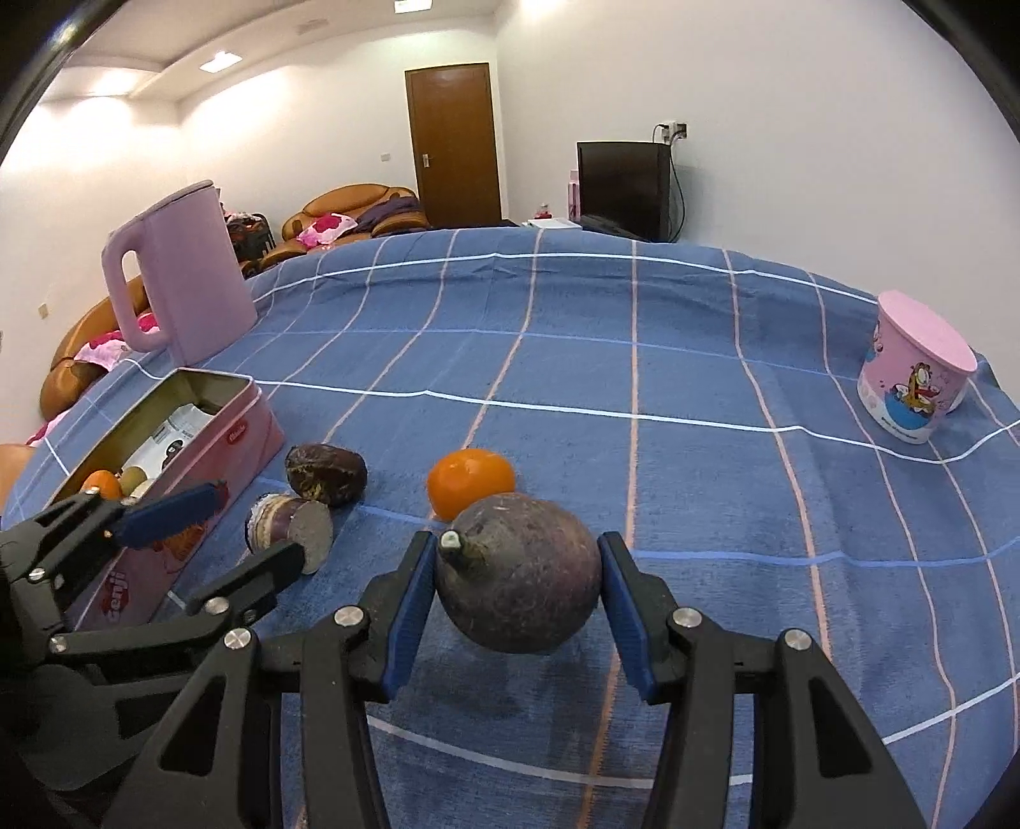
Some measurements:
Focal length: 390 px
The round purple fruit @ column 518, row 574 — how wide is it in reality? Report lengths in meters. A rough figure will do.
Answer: 0.05 meters
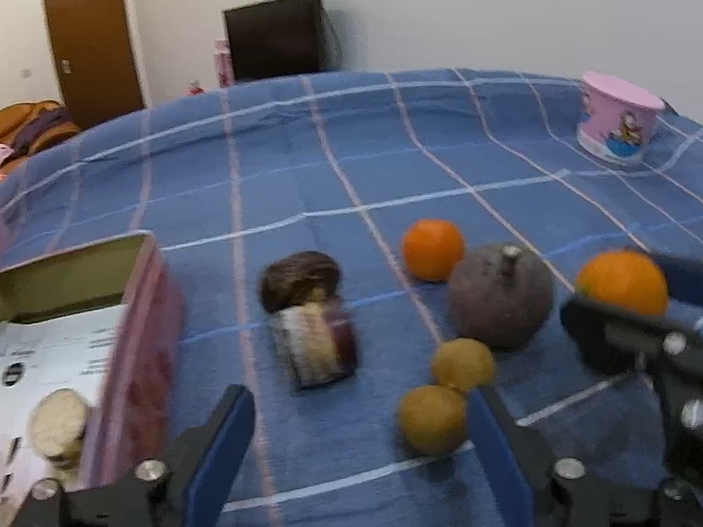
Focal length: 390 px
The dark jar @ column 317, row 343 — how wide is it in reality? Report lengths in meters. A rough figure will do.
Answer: 0.03 meters
